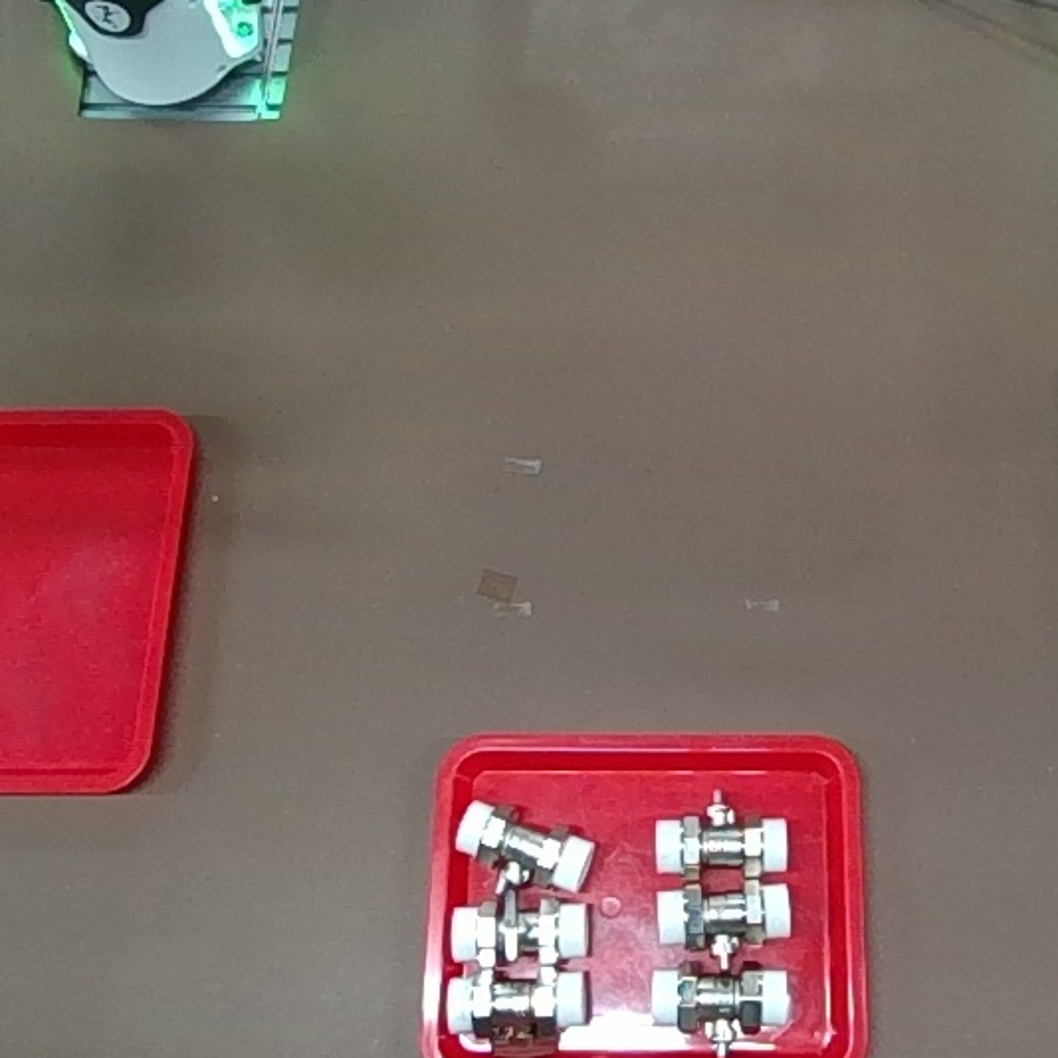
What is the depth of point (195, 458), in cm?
114.2
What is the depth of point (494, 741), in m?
1.04
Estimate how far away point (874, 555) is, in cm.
111.8
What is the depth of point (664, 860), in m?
0.99
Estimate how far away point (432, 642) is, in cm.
109.6
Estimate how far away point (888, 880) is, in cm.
103.0
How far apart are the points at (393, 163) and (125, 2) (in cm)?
26.4
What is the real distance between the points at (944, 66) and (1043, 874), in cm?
78.4
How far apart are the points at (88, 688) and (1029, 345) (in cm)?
87.6
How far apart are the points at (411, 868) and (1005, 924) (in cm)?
47.4
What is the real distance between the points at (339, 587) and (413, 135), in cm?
46.1
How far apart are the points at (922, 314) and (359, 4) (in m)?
0.66
